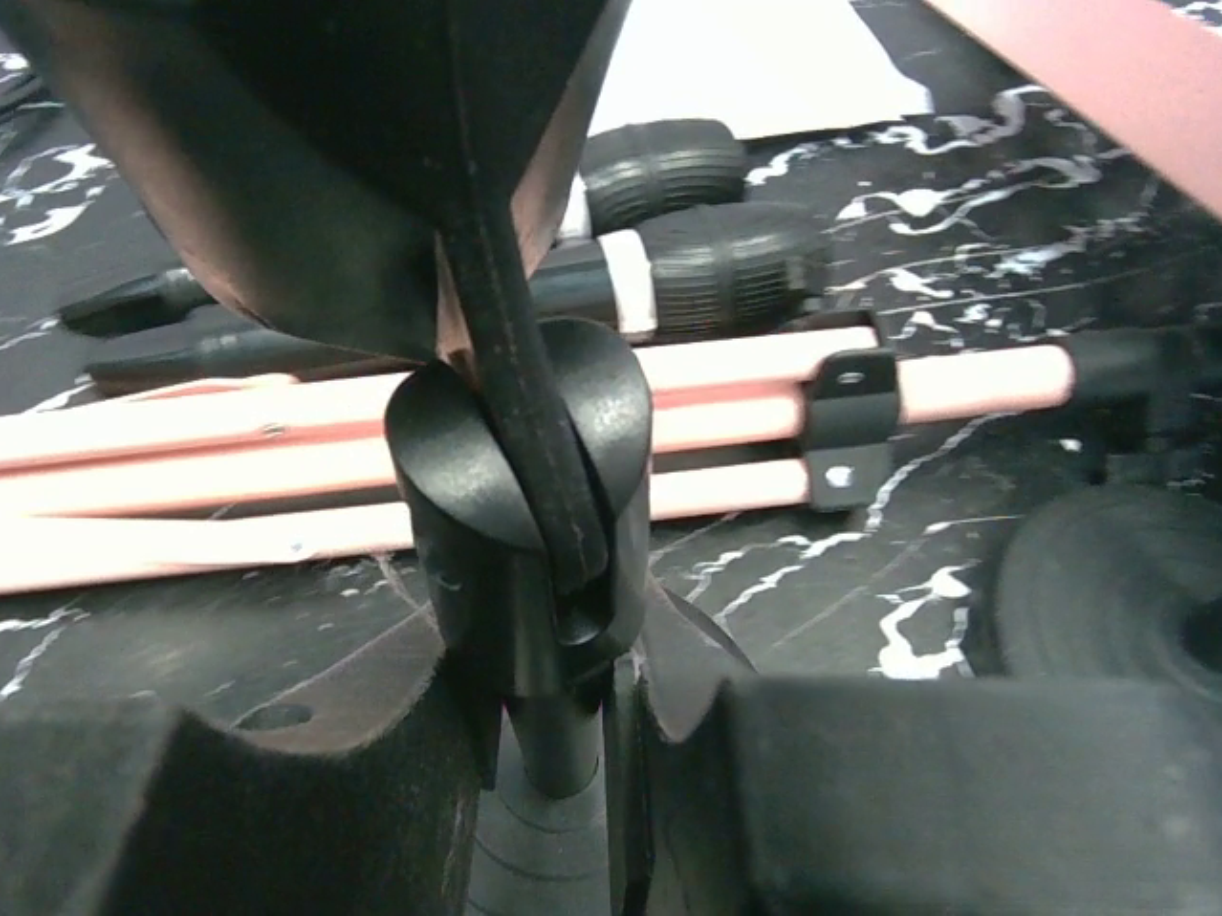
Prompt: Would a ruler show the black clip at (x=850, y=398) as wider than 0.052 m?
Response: No

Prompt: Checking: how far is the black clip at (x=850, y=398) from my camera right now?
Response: 23 cm

